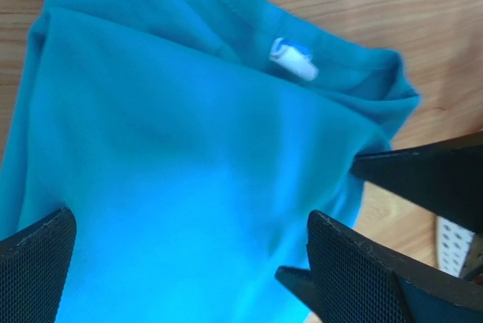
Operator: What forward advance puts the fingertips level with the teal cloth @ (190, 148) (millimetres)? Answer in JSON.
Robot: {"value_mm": 43}
